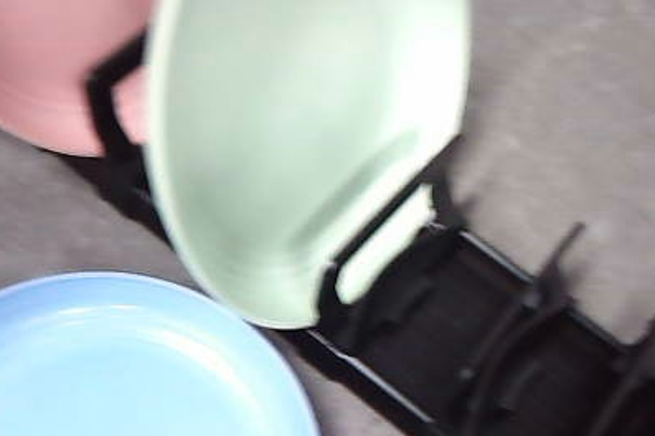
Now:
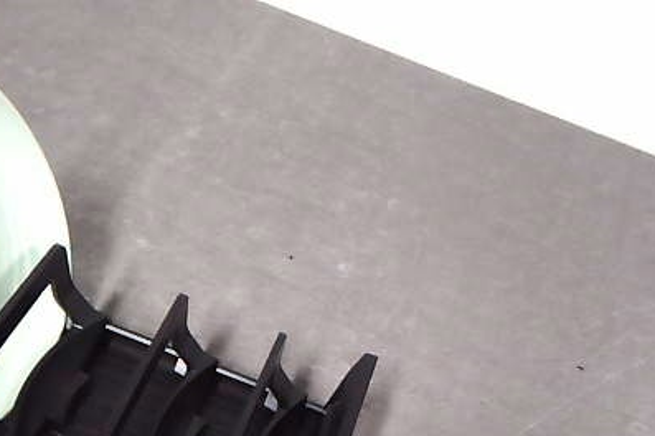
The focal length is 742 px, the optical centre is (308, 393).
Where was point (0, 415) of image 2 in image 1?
[346, 304]
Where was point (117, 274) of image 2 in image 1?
[478, 173]
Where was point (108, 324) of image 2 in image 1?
[464, 231]
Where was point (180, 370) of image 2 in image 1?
[529, 303]
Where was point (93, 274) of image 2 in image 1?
[451, 167]
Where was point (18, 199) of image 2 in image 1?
[419, 69]
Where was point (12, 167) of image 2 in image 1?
[426, 32]
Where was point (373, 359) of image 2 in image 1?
out of view
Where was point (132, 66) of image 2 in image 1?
out of view
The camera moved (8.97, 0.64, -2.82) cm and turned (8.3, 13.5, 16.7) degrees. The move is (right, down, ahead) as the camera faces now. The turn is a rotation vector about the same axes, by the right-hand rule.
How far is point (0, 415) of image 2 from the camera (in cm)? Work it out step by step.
Same point in image 1: (346, 304)
Lens distortion: small
With the camera's turn undone = (346, 304) rotated by (-8.3, -13.5, -16.7) degrees = (160, 429)
Disparity in x = 160 - 0 = 160 px
Pixels from centre = 160 - 308 = -148 px
Depth = (focal length * move right - pixels from centre * move ahead) / disparity = (742 * 8.97 - (-148) * (-2.82)) / 160 = (6655.74 - 417.36) / 160 = 6238.38 / 160 = 39.0 cm
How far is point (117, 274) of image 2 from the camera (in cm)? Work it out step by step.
Same point in image 1: (478, 173)
Lens distortion: small
With the camera's turn undone = (478, 173) rotated by (-8.3, -13.5, -16.7) degrees = (248, 275)
Disparity in x = 248 - 117 = 131 px
Pixels from centre = 248 - 308 = -60 px
Depth = (focal length * move right - pixels from centre * move ahead) / disparity = (742 * 8.97 - (-60) * (-2.82)) / 131 = (6655.74 - 169.2) / 131 = 6486.54 / 131 = 49.5 cm
